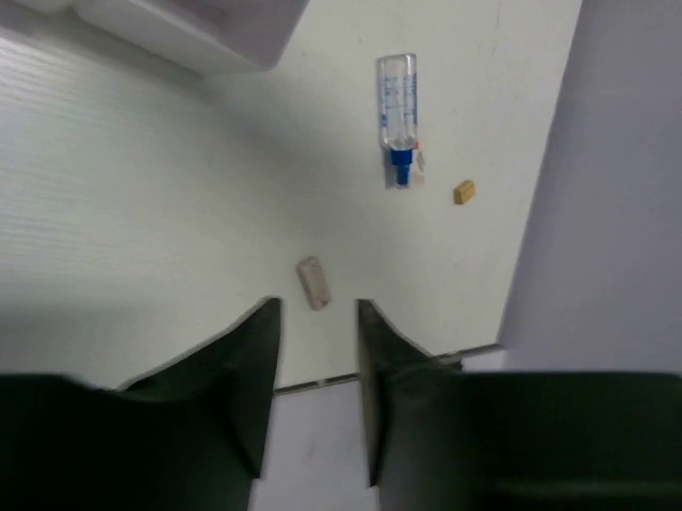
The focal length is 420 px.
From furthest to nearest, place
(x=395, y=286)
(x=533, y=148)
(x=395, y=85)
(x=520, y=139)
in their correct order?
(x=533, y=148) → (x=520, y=139) → (x=395, y=286) → (x=395, y=85)

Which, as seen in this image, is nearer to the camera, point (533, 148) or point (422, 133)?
point (422, 133)

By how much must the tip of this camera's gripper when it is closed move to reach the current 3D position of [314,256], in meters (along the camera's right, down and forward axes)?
(-0.012, -0.020, 0.256)

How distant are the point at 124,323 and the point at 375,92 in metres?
0.310

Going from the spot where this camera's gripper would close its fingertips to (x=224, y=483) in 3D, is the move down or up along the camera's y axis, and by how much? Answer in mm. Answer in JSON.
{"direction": "down", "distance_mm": 23}

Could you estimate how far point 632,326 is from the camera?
27.36 inches

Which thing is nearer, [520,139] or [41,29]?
[41,29]

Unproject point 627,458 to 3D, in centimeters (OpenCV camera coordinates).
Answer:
(2.1, 1.4, 3.0)

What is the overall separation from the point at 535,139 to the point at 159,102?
2.121 feet

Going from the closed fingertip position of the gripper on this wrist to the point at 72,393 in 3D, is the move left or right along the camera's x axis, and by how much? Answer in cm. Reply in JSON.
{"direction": "left", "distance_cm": 1.6}

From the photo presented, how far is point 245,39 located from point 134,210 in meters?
0.133

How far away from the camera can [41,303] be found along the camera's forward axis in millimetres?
254

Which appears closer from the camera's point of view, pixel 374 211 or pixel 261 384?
pixel 261 384

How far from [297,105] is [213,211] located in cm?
11.6

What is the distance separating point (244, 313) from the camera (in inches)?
14.31

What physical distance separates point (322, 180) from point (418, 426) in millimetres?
358

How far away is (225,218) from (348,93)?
0.557 feet

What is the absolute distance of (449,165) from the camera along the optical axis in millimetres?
539

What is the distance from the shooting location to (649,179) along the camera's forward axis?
68.7 centimetres

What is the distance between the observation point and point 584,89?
2.478ft

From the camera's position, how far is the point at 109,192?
0.875 feet

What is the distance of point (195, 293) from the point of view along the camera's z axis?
0.326 metres

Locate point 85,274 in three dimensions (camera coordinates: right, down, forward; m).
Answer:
(-0.160, 0.009, 0.268)

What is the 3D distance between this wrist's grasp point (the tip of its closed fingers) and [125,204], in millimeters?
190

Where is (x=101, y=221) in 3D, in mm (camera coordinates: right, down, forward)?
(-149, -24, 268)

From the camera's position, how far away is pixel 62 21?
0.230m

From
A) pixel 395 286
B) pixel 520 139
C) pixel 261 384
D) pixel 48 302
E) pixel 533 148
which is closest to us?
pixel 261 384
